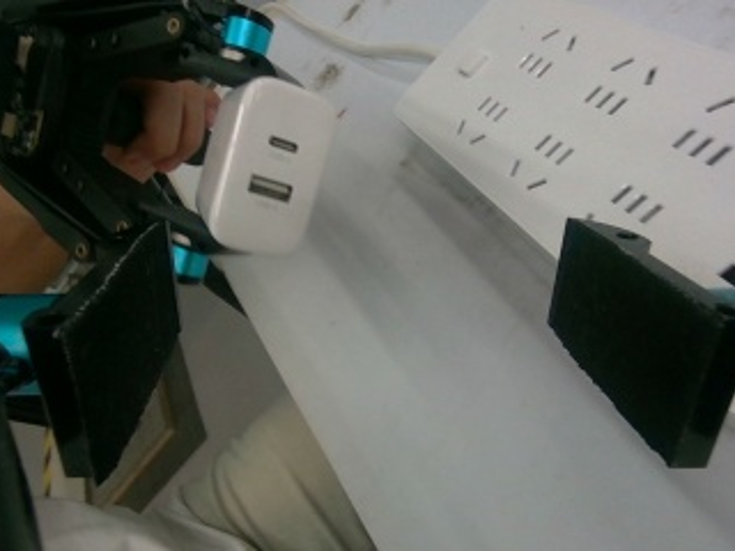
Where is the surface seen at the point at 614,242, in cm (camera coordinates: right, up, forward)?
(4.5, 0.6, 9.5)

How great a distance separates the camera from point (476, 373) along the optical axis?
0.217 m

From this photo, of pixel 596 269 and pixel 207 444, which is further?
pixel 207 444

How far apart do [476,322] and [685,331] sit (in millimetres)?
148

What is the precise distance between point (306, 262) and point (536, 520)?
0.640ft

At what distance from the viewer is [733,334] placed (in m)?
0.074

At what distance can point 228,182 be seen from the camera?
14.9cm

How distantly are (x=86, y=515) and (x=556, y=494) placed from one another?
1.213 ft

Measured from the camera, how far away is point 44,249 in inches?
11.75

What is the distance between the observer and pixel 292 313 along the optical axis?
30.9 cm

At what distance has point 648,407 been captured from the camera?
0.088m

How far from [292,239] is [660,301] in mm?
106

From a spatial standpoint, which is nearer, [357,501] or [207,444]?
[357,501]

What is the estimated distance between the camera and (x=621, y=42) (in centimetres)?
20.2

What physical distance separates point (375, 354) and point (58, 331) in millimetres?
198

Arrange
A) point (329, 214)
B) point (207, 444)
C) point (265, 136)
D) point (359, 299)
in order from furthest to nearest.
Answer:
point (207, 444), point (329, 214), point (359, 299), point (265, 136)

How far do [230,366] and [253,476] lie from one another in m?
1.080

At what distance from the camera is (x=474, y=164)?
0.742 ft

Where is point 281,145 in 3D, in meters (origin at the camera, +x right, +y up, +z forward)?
(-0.027, 0.040, 0.152)

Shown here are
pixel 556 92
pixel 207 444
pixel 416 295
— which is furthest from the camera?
pixel 207 444

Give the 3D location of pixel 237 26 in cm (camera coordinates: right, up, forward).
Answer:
(-4.3, 8.2, 16.0)

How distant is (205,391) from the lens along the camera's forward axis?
1.466 meters

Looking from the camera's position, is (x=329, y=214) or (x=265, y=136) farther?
(x=329, y=214)
